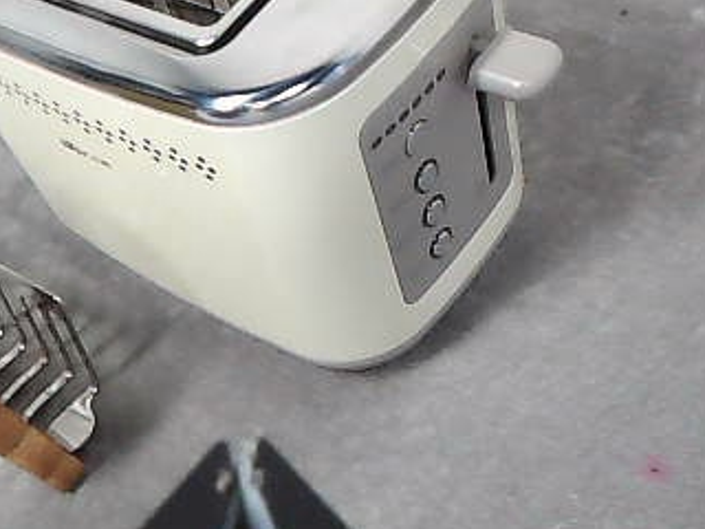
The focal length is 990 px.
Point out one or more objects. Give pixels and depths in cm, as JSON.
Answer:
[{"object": "toaster", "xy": [250, 82], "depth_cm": 32.1}]

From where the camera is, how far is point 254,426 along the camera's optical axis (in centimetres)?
44.9

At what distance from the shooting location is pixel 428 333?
46.0 centimetres

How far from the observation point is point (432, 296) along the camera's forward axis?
1.402ft

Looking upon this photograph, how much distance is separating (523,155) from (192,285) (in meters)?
0.181

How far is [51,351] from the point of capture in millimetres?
494

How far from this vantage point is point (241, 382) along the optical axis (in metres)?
0.464

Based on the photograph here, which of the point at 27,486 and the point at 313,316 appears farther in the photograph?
the point at 27,486

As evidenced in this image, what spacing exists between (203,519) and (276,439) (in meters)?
0.344

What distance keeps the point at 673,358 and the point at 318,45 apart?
209 mm

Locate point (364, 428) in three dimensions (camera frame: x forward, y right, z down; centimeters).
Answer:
(43.8, 0.5, 7.2)

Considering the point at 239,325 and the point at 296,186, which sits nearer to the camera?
the point at 296,186

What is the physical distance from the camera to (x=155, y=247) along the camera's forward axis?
446 millimetres

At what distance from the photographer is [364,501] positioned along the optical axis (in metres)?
0.418

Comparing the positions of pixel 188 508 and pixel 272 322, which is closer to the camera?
pixel 188 508

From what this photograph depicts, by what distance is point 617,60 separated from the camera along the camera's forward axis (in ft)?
1.760

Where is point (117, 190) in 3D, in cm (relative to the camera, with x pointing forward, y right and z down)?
(42.0, -10.1, -3.2)

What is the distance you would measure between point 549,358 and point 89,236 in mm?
237
